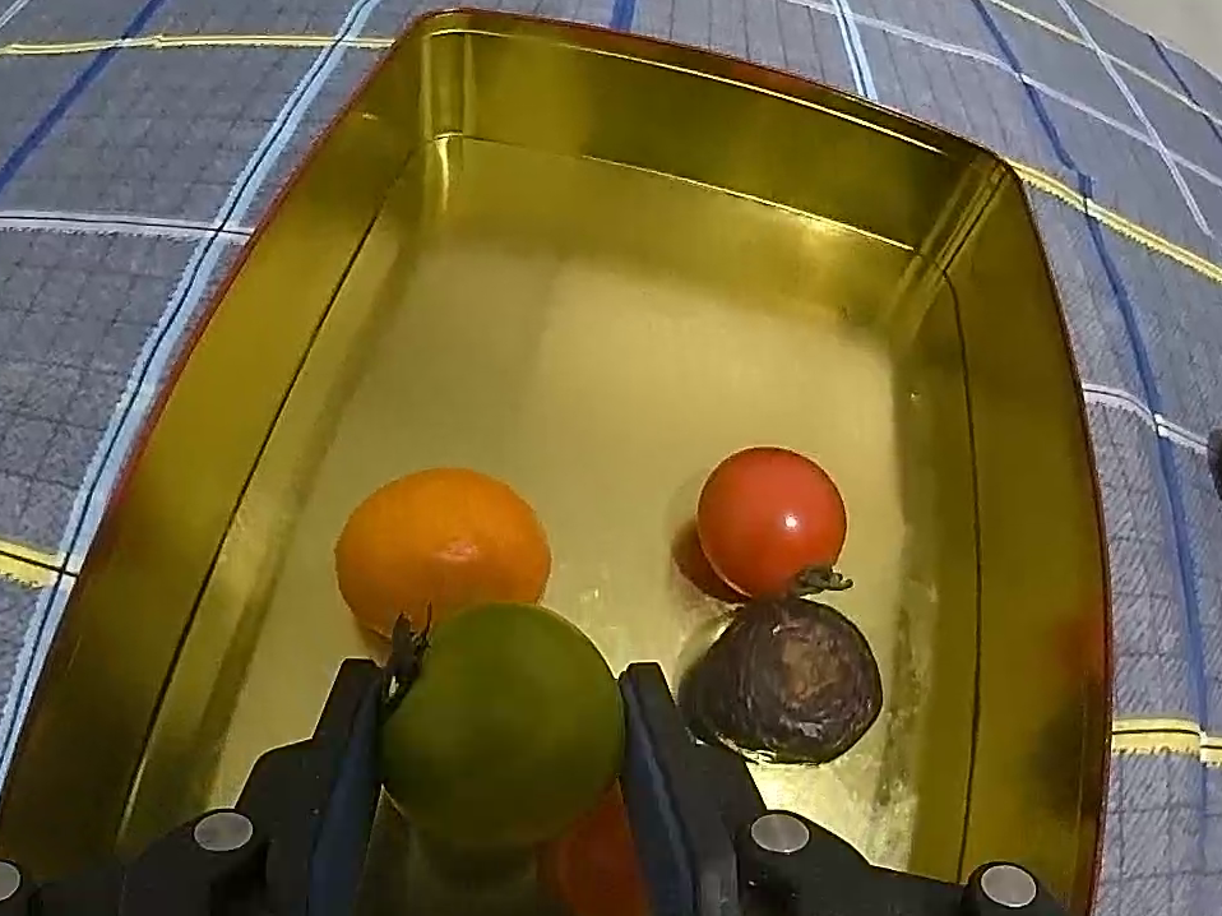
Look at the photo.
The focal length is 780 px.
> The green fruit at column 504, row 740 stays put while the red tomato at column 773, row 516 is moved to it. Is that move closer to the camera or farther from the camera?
Closer.
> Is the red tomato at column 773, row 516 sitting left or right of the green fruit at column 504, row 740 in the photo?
Right.
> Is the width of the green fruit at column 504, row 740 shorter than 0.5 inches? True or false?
False.
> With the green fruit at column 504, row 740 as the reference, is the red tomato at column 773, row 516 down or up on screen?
Up.
